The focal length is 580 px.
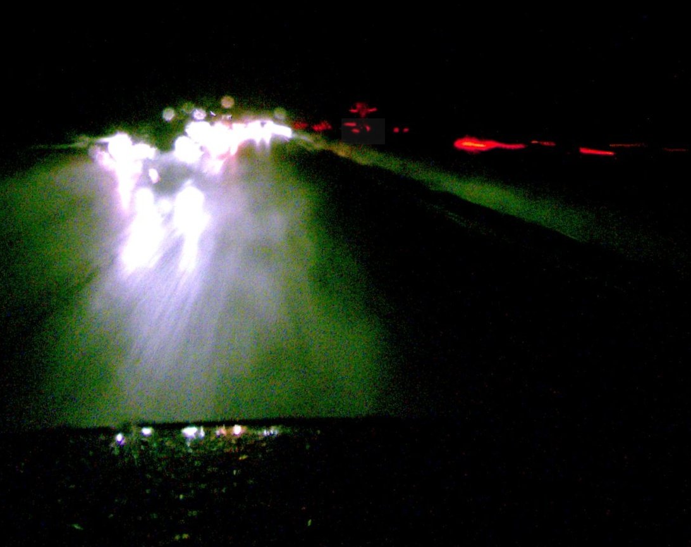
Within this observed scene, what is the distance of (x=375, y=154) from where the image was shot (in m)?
16.3

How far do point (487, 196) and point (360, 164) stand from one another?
34.2 ft

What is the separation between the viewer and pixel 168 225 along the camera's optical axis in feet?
31.7

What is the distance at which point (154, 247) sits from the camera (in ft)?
26.2

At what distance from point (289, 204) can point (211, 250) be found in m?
4.57

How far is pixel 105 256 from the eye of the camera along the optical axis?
7562 millimetres

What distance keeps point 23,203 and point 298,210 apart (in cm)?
670

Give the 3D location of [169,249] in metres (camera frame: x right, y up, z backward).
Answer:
(-2.41, 0.28, -7.88)

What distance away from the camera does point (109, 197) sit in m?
13.6

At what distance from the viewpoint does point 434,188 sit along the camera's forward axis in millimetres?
10743

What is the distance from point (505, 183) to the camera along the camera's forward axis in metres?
8.13

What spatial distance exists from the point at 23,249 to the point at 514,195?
276 inches

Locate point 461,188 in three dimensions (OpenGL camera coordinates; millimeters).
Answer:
(1846, 1341, -9466)

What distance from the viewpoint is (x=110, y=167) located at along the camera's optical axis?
2287 cm

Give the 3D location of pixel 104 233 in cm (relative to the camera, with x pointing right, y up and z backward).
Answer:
(-385, 56, -898)

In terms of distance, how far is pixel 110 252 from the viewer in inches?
303
